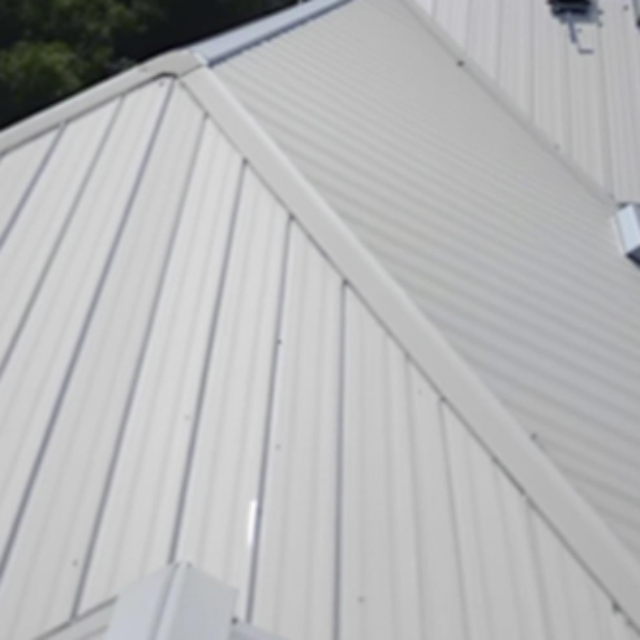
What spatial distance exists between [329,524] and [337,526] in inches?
1.2

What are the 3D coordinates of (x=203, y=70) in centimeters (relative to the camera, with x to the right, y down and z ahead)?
(-71, -153, 715)

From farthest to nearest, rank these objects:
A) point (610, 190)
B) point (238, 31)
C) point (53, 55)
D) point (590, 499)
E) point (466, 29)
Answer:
point (53, 55)
point (466, 29)
point (610, 190)
point (238, 31)
point (590, 499)

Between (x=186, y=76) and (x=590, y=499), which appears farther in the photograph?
(x=186, y=76)

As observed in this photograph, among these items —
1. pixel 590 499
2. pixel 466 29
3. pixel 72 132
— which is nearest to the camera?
pixel 590 499

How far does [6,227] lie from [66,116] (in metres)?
1.17

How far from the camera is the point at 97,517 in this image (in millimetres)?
4470

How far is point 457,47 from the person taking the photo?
12283 millimetres

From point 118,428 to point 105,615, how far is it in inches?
43.2

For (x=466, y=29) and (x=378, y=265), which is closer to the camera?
(x=378, y=265)

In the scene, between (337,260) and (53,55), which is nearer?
(337,260)

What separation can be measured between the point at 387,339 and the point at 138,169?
194cm

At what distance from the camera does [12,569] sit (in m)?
4.33

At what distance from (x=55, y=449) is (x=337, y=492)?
1.18 meters

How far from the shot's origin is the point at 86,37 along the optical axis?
2261 centimetres

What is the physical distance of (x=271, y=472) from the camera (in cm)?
462

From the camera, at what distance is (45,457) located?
4.78m

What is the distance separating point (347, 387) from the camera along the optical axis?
16.8ft

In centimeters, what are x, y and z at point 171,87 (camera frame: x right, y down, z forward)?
(-91, -142, 714)

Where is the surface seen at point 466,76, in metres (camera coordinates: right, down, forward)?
(1.42, -2.37, 11.54)

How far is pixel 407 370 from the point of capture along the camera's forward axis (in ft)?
17.3

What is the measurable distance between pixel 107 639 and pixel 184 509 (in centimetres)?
93

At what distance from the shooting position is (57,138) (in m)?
6.99
